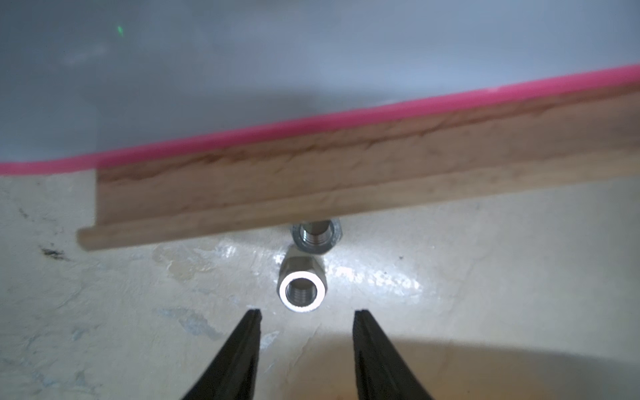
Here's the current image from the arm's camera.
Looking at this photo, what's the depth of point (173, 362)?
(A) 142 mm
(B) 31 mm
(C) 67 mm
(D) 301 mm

A

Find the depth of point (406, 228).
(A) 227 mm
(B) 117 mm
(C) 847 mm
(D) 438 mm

B

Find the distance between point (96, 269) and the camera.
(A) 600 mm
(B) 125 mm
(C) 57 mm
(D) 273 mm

B

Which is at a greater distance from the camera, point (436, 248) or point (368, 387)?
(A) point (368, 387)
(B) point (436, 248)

B

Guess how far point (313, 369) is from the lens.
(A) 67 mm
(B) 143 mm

B

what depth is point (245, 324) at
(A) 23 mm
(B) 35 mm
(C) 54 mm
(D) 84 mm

D

